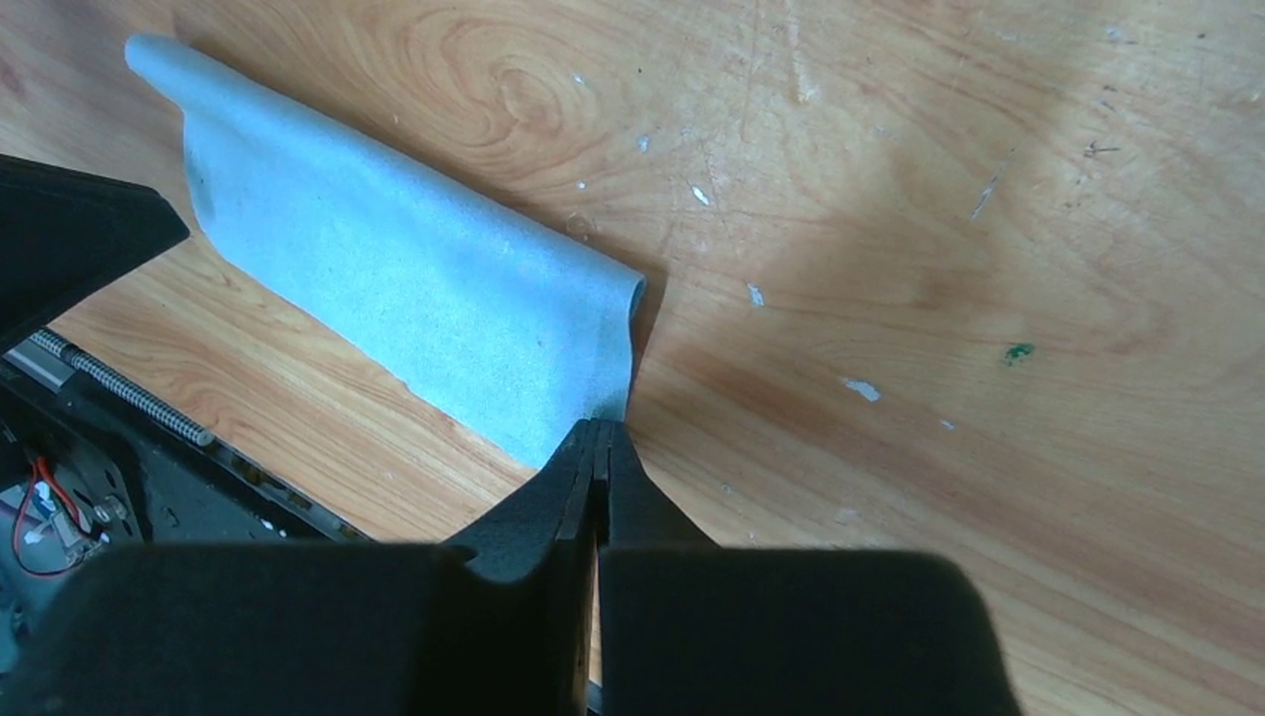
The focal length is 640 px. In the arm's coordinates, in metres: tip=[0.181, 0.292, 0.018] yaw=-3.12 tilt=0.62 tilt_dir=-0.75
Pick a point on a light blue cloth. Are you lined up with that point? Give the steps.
Light blue cloth: at (472, 299)
Spot straight below the gripper: (608, 430)
Offset right in the image ≈ -0.033 m
Offset up in the image ≈ 0.028 m
Image right, in the arm's axes = (cos(yaw), sin(yaw)) = (cos(-3.12), sin(-3.12)) = (-1.000, -0.022)
Image up, in the arm's axes = (-sin(yaw), cos(yaw)) = (0.022, -1.000)
Move = offset right × image right + offset up × image up = -0.033 × (-1.000, -0.022) + 0.028 × (0.022, -1.000) = (0.034, -0.027) m
Target = tip + move = (0.181, 0.292) + (0.034, -0.027) = (0.215, 0.265) m
Length of the move = √(0.034² + (-0.027)²) = 0.043 m
Lined up (within 0.02 m)? 0.043 ≥ 0.02, so no
